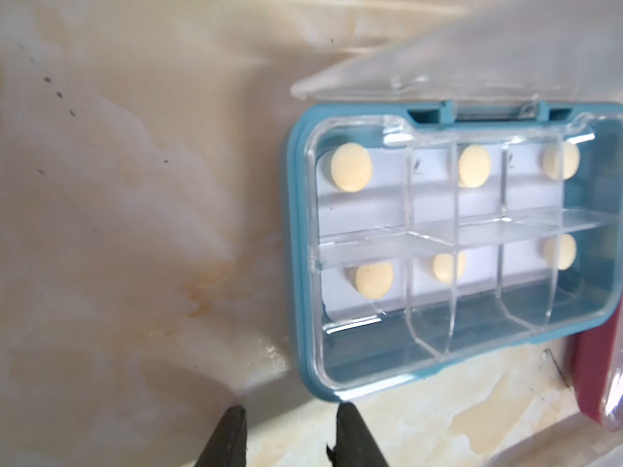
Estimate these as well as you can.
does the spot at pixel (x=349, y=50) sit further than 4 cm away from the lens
yes
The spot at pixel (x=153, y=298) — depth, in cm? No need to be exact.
8 cm
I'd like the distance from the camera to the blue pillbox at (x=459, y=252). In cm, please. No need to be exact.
10 cm
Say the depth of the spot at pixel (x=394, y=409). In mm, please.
117 mm
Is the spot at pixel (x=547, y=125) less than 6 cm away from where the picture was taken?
no
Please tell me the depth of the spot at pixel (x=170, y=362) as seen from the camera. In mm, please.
83 mm
